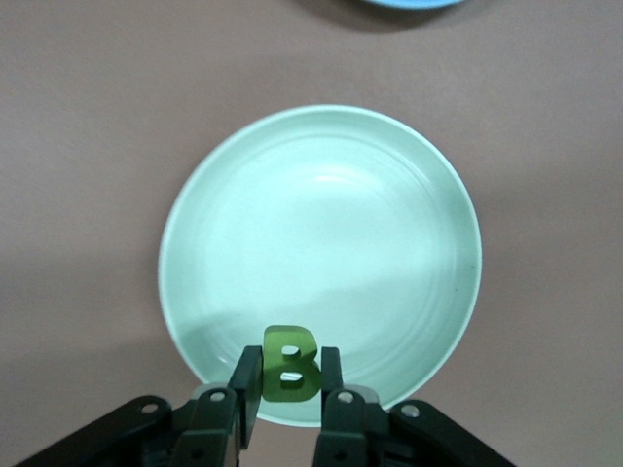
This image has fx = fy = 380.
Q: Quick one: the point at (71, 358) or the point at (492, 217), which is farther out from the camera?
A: point at (492, 217)
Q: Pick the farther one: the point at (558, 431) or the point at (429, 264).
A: point at (558, 431)
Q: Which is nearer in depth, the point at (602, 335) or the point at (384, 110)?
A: point at (384, 110)
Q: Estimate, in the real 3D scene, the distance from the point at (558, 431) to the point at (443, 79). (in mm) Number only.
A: 295
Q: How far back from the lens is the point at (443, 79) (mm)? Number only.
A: 248
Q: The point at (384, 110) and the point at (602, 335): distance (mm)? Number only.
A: 255
